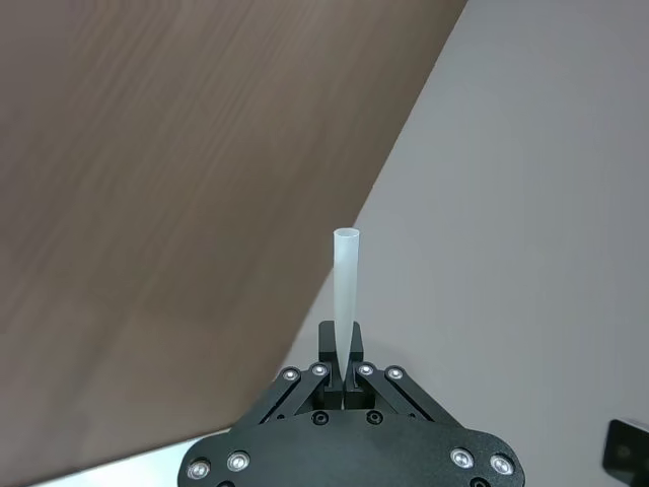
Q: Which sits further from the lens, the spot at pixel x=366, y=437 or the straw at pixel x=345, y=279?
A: The straw at pixel x=345, y=279.
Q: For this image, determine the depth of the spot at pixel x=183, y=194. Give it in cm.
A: 33.8 centimetres.
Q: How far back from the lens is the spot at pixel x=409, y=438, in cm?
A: 10.7 centimetres.
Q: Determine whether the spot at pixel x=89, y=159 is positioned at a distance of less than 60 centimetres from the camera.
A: Yes.
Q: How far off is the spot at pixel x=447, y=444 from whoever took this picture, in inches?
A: 4.1 inches.
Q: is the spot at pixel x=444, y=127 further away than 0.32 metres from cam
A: Yes.
